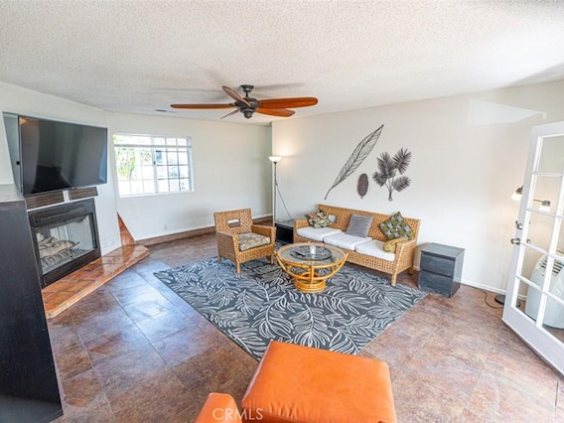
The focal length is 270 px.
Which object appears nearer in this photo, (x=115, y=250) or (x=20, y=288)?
(x=20, y=288)

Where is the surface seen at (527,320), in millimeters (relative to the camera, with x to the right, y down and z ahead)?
(2304, 1020, 2547)

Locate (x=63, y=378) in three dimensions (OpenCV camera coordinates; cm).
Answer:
(-173, 133, 219)

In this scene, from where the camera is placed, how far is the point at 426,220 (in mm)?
4164

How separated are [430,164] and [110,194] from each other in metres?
5.31

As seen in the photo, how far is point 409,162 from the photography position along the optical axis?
424 centimetres

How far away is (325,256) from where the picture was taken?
12.1 ft

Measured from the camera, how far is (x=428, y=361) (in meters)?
2.33

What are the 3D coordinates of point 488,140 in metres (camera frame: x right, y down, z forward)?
(2.63, -0.91, 3.48)

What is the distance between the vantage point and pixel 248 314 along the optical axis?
308 centimetres

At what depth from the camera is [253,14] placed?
5.30 ft

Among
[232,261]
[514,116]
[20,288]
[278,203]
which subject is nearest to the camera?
[20,288]

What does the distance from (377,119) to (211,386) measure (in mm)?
4330

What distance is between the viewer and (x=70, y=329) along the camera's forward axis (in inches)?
111

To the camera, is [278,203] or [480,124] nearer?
[480,124]

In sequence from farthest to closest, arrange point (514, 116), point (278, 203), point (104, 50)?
point (278, 203), point (514, 116), point (104, 50)

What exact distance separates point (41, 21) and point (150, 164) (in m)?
4.17

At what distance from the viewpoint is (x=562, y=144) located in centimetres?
240

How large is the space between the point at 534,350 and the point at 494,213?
1.69 metres

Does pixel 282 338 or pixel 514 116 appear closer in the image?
pixel 282 338

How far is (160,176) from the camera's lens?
19.1 ft

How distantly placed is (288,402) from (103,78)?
3.40 meters

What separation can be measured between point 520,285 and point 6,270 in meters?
4.52
